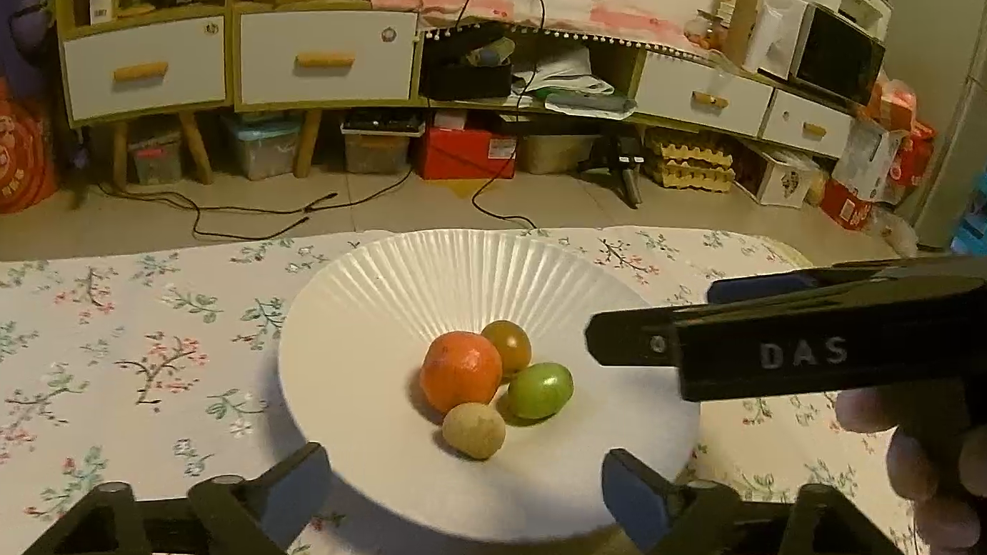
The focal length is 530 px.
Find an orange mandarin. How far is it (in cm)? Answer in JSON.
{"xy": [461, 371], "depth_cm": 24.8}
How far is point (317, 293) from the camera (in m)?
0.272
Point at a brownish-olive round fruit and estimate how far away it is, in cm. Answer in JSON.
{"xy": [507, 344], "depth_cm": 28.0}
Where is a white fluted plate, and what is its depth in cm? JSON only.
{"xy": [368, 301], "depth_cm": 29.0}
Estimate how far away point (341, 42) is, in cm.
93.3
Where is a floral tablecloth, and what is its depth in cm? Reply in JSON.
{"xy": [53, 358], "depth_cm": 25.4}
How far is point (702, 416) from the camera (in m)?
0.294
